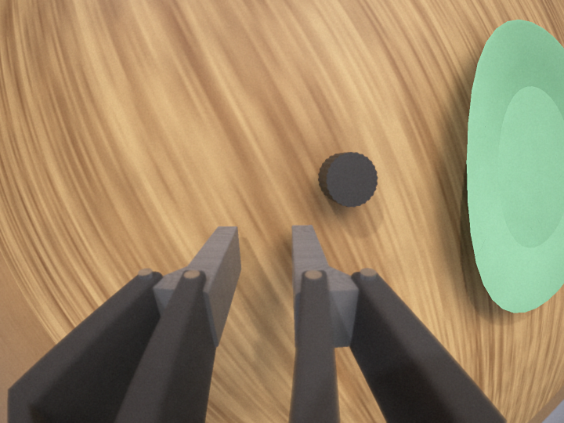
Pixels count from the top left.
Determine whether the cap at (x=348, y=178) is positioned farther from the camera than the point at (x=501, y=330). (Y/N) -> N
Between the point at (x=116, y=58) and the cap at (x=348, y=178), how far is it? -> 4.9 in
Which of these two is further from the camera: the point at (x=116, y=58), the plate at (x=518, y=166)? -> the plate at (x=518, y=166)
Is it more than 9 in from the camera to the point at (x=410, y=24)? (Y/N) -> N
Where along the depth axis is the point at (x=250, y=150), counting from the camera? -> 4.6 in
How far from the camera would you say the point at (x=483, y=6) is? -> 4.5 in
What depth does the camera see the point at (x=314, y=136) at? -> 4.7 in
i need the depth for the point at (x=322, y=179) -> 4.5 in
